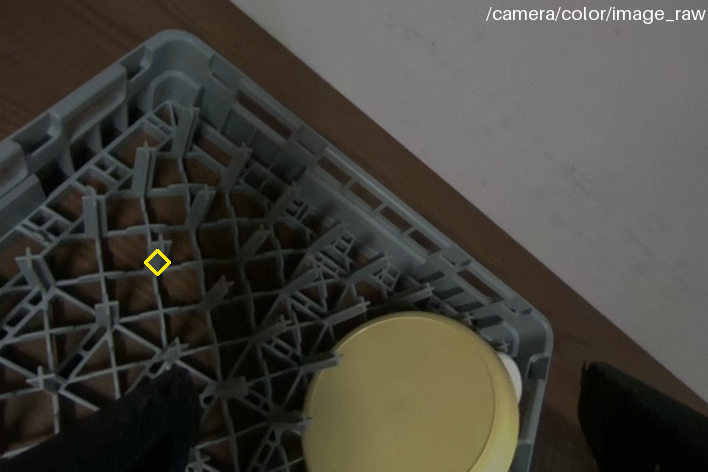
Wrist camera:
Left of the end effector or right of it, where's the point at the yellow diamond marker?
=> left
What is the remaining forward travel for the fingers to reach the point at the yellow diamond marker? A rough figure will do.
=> 244 millimetres
